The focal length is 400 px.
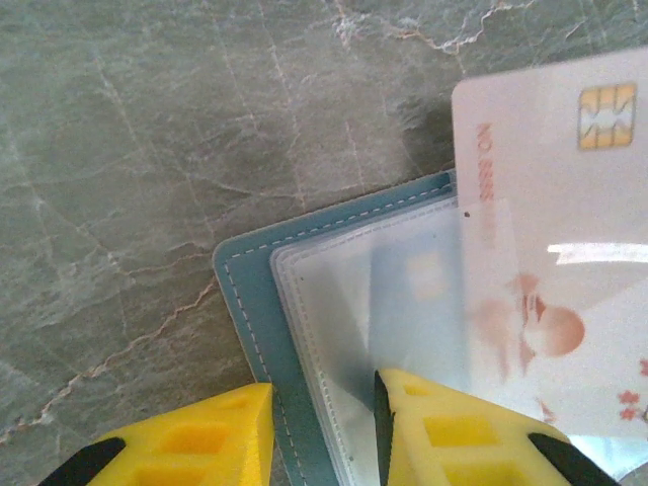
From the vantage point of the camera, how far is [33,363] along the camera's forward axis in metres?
0.085

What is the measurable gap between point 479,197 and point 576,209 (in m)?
0.019

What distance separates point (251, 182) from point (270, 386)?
1.77 inches

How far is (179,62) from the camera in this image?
81mm

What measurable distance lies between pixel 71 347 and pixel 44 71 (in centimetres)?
5.7

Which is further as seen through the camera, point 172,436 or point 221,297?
point 221,297

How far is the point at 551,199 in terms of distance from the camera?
8.1 centimetres

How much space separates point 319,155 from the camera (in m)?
0.090

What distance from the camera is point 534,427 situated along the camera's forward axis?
64mm

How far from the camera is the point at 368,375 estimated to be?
0.095 metres

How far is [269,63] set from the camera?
0.084 m

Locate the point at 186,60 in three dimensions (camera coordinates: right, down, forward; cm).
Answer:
(-2.7, -3.8, 8.1)

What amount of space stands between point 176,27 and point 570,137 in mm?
80

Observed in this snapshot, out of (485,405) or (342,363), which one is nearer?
(485,405)

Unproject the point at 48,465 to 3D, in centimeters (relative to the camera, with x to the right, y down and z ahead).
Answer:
(-6.1, 5.0, 9.0)

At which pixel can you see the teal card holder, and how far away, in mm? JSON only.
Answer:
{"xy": [244, 274], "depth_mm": 90}

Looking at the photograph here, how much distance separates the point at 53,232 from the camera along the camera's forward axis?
81mm
